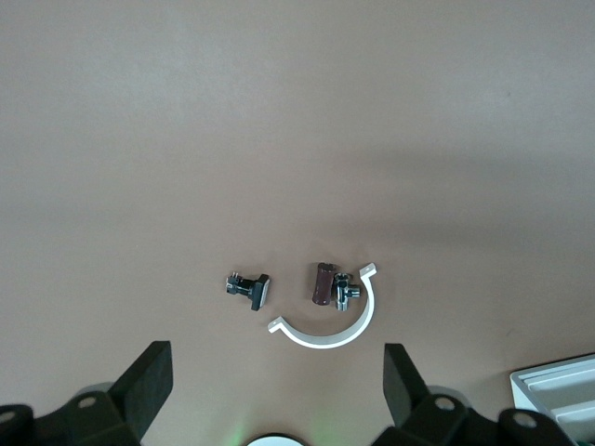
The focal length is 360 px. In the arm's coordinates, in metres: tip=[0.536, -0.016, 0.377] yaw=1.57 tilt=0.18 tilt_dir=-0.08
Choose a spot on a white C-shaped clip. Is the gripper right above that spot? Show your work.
White C-shaped clip: at (337, 339)
Going straight down, the gripper lands at: (296, 199)
Gap right in the image ≈ 0.063 m
Gap up in the image ≈ -0.233 m
Image right, in the arm's axes = (cos(yaw), sin(yaw)) = (cos(1.57), sin(1.57)) = (0.001, 1.000)
Image up, in the arm's axes = (-sin(yaw), cos(yaw)) = (-1.000, 0.001)
Move = gap right × image right + gap up × image up = 0.063 × (0.001, 1.000) + (-0.233) × (-1.000, 0.001) = (0.233, 0.063) m
Target = tip + move = (0.536, -0.016) + (0.233, 0.063) = (0.769, 0.047) m
Length of the move = √(0.233² + 0.063²) = 0.241 m
Lined up (within 0.02 m)? 0.241 ≥ 0.02, so no
